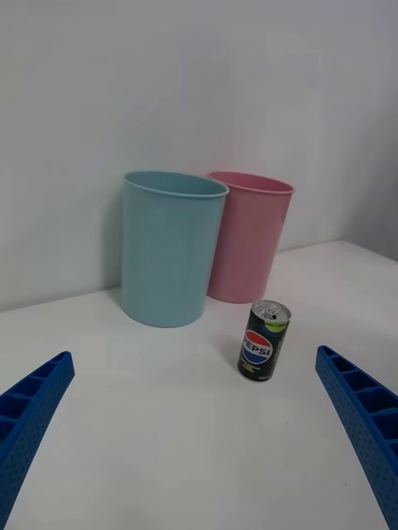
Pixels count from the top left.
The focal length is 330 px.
What would you say the width of the can is (centimetres)? Tell me briefly. Answer: Something like 4.6 cm.
Give your best guess for how wide the light blue bin at x=169, y=234 is. Give it in centimetres. Tell me briefly. Answer: 13.8 cm wide.
Please compare the pink bin at x=253, y=218 and the light blue bin at x=169, y=234 and say which is nearer to the camera. Tell me briefly. Answer: Looks like the light blue bin.
